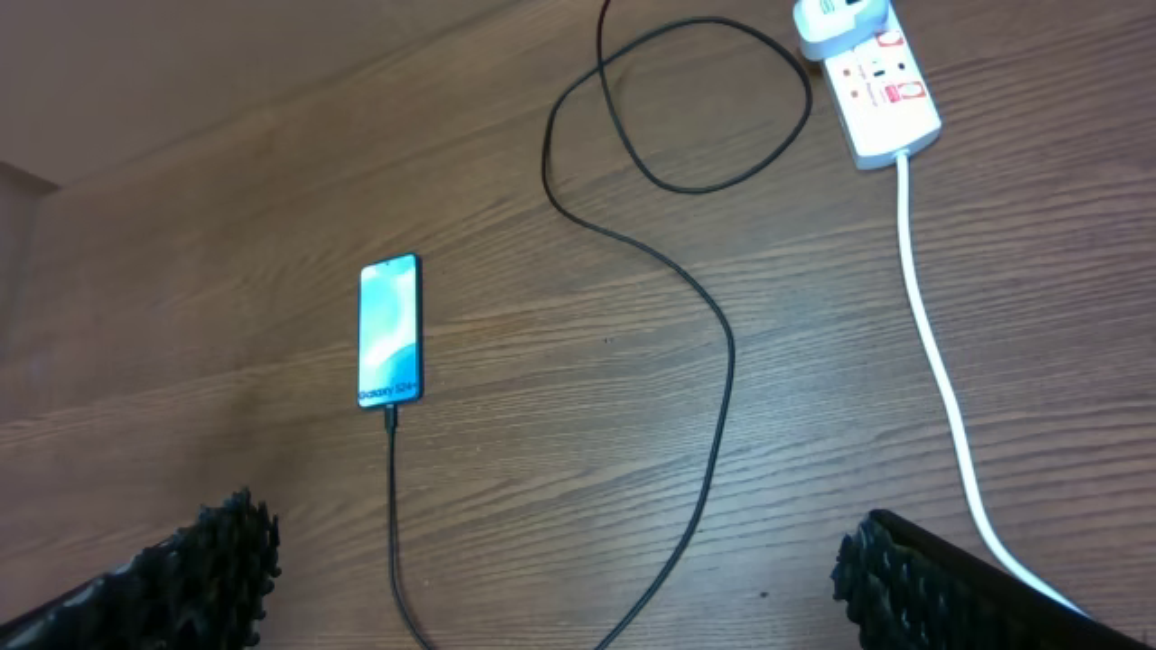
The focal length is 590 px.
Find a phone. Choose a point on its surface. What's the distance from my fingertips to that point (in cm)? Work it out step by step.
Where the fingertips would meet: at (572, 537), depth ≈ 9.5 cm
Phone: at (391, 277), depth ≈ 62.6 cm
Ahead = object depth - fingertip depth = 62.6 - 9.5 = 53.1 cm
Right of the fingertips ≈ -19.4 cm
Down from the fingertips ≈ -8.3 cm
Straight-line distance = √(ahead² + right² + down²) = √(53.1² + (-19.4)² + (-8.3)²) = 57.1 cm
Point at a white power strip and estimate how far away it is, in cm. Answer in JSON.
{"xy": [889, 116], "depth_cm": 46.5}
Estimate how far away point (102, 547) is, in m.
0.686
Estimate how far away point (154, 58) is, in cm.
72.7
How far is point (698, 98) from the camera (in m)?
0.561
